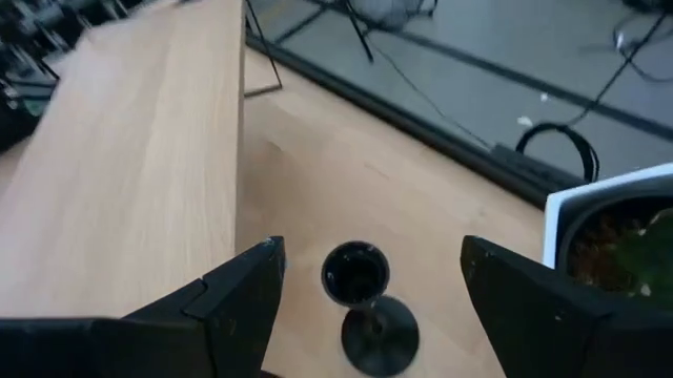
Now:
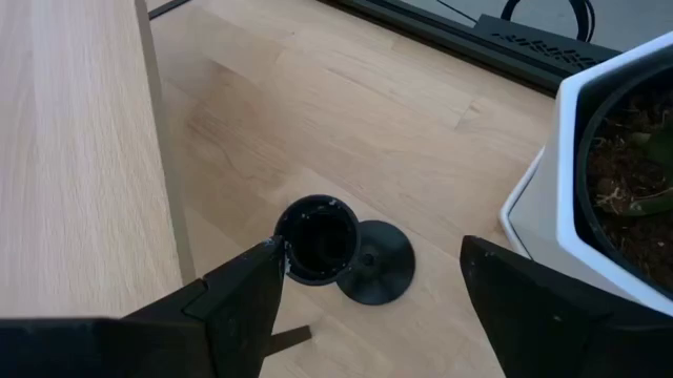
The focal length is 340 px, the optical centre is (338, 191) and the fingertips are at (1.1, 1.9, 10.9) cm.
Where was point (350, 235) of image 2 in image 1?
[378, 283]
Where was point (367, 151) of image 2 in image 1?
[388, 236]
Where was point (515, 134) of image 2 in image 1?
[514, 237]
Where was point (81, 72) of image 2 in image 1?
[188, 132]
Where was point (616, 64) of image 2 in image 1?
[589, 189]
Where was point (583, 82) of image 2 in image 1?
[563, 198]
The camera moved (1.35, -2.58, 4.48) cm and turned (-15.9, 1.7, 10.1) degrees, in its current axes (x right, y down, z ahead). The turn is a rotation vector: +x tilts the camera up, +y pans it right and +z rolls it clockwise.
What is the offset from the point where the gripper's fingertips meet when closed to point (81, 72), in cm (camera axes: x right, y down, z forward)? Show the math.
Match in image 1: (188, 132)
Lens distortion: small
Without the rotation = (188, 132) rotated by (15.9, -1.7, -10.1) degrees = (145, 58)
Parallax in x = 145 - 81 = 64 px
Pixels from centre = 145 - 338 = -193 px
Depth = (focal length × move right - pixels from centre × move ahead) / parallax = (340 × 1.35 - (-193) × 4.48) / 64 = (459 - (-864.64)) / 64 = 1323.64 / 64 = 20.7 cm
Right of the camera ≈ -15.9 cm
Down from the camera ≈ -7.3 cm
Offset = (right, down, depth) - fingertips = (-15.9, -7.3, 20.7) - (1.1, 1.9, 10.9) = (-17.0, -9.2, 9.8) cm
Between the fingers? no
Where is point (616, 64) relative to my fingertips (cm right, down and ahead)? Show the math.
Match in image 1: (589, 189)
Lens distortion: small
Without the rotation = (589, 189) rotated by (15.9, -1.7, -10.1) degrees = (575, 48)
Parallax in x = 575 - 616 = -41 px
Pixels from centre = 575 - 338 = 237 px
Depth = (focal length × move right - pixels from centre × move ahead) / parallax = (340 × 1.35 - 237 × 4.48) / (-41) = (459 - 1061.76) / (-41) = -602.76 / (-41) = 14.7 cm
Right of the camera ≈ 12.2 cm
Down from the camera ≈ -5.6 cm
Offset = (right, down, depth) - fingertips = (12.2, -5.6, 14.7) - (1.1, 1.9, 10.9) = (11.1, -7.5, 3.8) cm
Between the fingers? no
